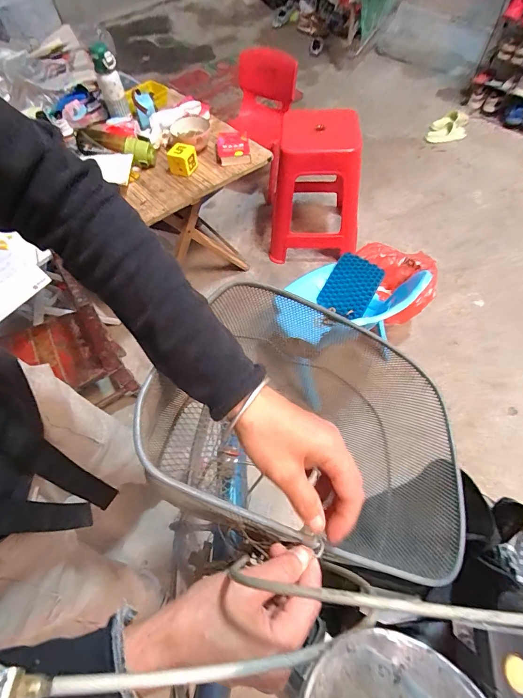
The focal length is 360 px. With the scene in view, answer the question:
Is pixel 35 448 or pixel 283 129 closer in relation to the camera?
pixel 35 448

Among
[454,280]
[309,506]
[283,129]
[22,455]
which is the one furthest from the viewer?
[454,280]

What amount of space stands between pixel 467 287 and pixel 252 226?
0.994 m

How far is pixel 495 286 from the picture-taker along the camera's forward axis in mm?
1493

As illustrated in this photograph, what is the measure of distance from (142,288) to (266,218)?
1.467 meters

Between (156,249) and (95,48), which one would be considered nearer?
(156,249)

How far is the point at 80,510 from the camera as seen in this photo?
19.09 inches

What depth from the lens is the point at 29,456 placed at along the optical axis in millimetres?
383

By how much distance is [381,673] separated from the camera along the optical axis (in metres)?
0.132

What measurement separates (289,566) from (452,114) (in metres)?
2.458

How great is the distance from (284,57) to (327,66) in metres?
1.172

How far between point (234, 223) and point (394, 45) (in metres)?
1.606

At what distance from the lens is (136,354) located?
145.0 cm

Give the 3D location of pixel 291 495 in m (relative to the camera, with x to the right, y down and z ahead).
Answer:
(0.023, 0.109, 0.269)

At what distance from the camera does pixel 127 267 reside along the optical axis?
27.2 cm

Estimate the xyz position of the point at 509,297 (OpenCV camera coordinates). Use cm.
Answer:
(100.1, -20.7, 145.7)

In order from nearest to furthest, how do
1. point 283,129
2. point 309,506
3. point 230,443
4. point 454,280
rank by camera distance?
point 309,506 → point 230,443 → point 283,129 → point 454,280

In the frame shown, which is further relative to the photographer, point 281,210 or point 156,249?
point 281,210

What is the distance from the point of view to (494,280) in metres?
1.516

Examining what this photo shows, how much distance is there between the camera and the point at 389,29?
2.128 m

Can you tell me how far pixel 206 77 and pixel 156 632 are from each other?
2.903m

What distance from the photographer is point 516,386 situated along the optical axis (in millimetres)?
1278

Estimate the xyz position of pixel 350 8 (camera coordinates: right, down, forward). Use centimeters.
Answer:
(51.1, -195.6, 207.4)
